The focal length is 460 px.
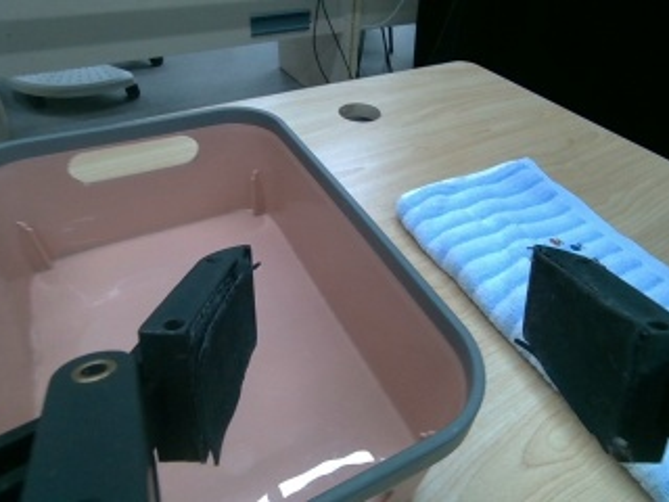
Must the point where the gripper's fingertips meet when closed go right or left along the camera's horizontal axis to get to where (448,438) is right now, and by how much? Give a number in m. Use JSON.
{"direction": "right", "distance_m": 0.027}

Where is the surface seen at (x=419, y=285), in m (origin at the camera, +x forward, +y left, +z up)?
(0.204, -0.038, -0.015)

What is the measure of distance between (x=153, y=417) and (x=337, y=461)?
0.592 ft

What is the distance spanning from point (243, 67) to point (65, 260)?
75.72 inches

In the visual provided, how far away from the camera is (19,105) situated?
1.686 metres

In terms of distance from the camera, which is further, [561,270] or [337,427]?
[337,427]

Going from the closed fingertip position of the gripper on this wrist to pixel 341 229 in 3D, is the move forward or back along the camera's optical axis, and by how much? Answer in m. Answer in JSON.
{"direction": "forward", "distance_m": 0.148}

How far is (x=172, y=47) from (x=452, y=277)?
1323 millimetres

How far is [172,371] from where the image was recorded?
69 millimetres

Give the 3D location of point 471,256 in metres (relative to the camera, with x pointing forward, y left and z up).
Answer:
(0.322, -0.098, -0.004)

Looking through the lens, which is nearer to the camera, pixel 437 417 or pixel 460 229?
pixel 437 417

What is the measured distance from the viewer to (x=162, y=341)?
6.8 cm

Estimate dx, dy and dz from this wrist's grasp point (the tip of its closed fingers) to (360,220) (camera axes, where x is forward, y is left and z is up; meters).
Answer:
(0.126, -0.002, 0.024)

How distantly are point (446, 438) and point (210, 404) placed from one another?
105mm

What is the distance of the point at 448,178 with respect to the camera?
43.1 centimetres

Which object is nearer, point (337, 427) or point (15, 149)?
point (337, 427)

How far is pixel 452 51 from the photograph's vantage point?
4.732ft

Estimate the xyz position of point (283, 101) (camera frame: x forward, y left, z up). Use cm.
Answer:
(53.9, 6.0, 17.7)

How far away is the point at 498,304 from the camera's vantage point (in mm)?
294

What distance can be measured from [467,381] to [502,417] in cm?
9.8

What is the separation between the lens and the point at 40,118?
5.338 ft

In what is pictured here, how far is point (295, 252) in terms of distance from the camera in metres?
0.335

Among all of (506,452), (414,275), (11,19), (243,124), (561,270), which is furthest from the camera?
(11,19)

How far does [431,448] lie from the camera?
0.150 meters

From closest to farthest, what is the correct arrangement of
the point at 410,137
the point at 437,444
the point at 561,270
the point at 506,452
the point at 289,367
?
the point at 561,270
the point at 437,444
the point at 506,452
the point at 289,367
the point at 410,137

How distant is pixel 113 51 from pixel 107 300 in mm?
1237

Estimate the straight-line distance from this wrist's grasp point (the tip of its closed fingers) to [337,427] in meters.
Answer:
0.155
